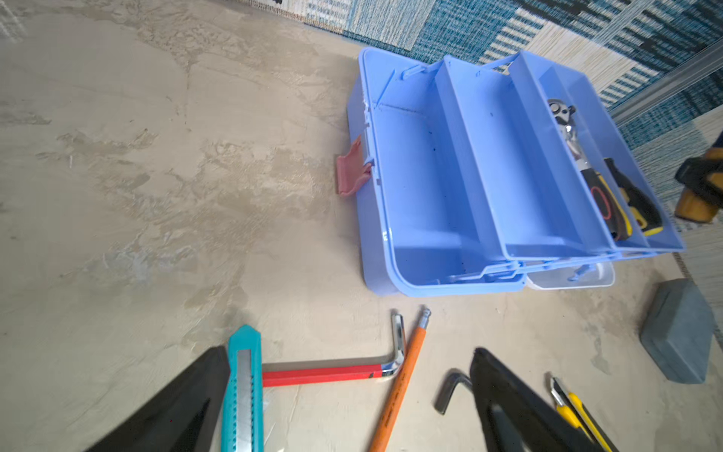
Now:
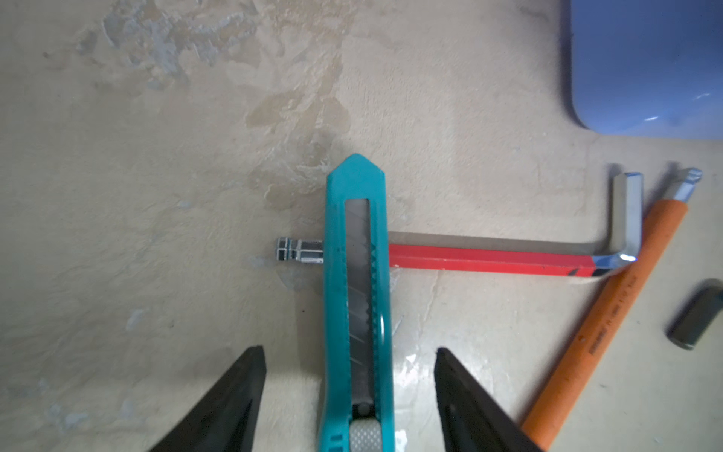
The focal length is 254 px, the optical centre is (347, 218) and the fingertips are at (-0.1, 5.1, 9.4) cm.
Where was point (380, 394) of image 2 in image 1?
out of view
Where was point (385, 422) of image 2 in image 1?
out of view
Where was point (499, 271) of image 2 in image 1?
[331, 380]
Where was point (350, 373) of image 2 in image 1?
out of view
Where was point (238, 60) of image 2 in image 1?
[184, 270]
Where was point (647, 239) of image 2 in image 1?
[409, 350]
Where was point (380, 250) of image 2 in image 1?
[256, 378]
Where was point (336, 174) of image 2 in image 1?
[233, 337]
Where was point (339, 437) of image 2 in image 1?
out of view
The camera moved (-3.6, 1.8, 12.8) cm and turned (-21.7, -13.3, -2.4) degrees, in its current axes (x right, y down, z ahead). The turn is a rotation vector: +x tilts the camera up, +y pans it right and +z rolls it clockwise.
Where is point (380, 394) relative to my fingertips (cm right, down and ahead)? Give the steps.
In image 1: out of view, so can't triangulate
Depth by eye ≈ 10.5 cm
Right of the camera ≈ 1.4 cm
Down from the camera ≈ 6.8 cm
Offset = (right, down, depth) − fingertips = (1.4, 6.8, 10.5) − (-0.1, 5.1, 9.4) = (1.5, 1.7, 1.1) cm
Between the fingers? no
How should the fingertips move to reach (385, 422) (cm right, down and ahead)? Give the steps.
In image 1: out of view, so can't triangulate
Depth by eye ≈ 10.6 cm
Right of the camera ≈ 1.6 cm
Down from the camera ≈ 8.0 cm
Offset = (right, down, depth) − fingertips = (1.6, 8.0, 10.6) − (-0.1, 5.1, 9.4) = (1.7, 2.9, 1.2) cm
Between the fingers? no
